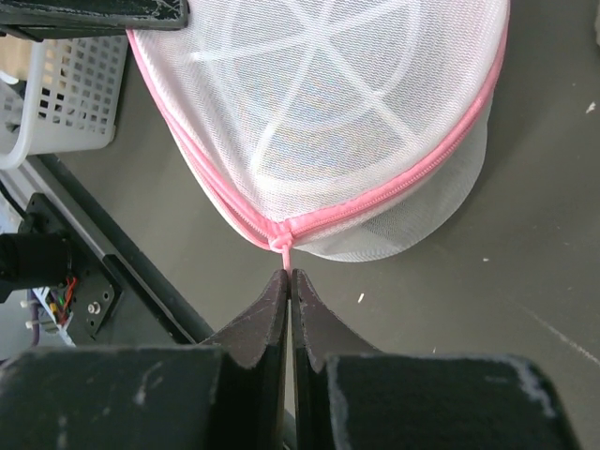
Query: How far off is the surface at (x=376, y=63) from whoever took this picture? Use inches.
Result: 5.7
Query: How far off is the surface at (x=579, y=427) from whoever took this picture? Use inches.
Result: 8.5
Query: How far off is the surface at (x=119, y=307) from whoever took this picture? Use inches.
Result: 15.7
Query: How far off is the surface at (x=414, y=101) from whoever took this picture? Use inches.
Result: 5.6
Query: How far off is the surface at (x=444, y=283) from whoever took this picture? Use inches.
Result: 9.8
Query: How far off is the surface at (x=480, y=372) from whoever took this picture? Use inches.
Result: 1.3
